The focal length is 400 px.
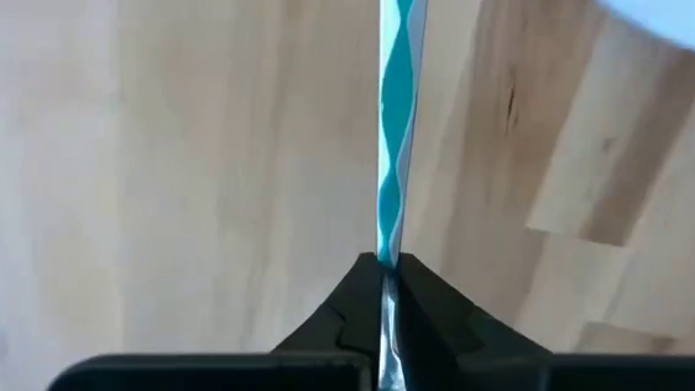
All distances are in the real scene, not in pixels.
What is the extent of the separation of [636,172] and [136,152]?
20.8 cm

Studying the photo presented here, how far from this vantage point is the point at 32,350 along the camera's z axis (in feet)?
0.714

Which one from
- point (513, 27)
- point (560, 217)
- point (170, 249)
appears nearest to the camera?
point (513, 27)

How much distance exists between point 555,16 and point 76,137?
19.7 centimetres

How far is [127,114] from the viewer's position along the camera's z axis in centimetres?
16.8

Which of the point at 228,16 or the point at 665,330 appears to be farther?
the point at 665,330

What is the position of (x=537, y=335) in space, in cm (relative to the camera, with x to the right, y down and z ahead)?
(9.2, 6.8, 18.9)

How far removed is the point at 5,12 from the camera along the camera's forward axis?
158 mm

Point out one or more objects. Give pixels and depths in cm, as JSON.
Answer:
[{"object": "fork", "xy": [398, 141], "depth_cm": 8.5}]

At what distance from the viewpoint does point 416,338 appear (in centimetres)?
7.8

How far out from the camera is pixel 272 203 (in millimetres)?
176

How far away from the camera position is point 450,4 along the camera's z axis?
144mm

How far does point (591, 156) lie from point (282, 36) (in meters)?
0.130

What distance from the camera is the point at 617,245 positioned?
0.557ft

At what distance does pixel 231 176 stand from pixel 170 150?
0.092 feet

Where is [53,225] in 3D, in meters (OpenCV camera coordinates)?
(-0.138, 0.014, 0.189)

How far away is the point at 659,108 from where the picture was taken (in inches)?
5.88
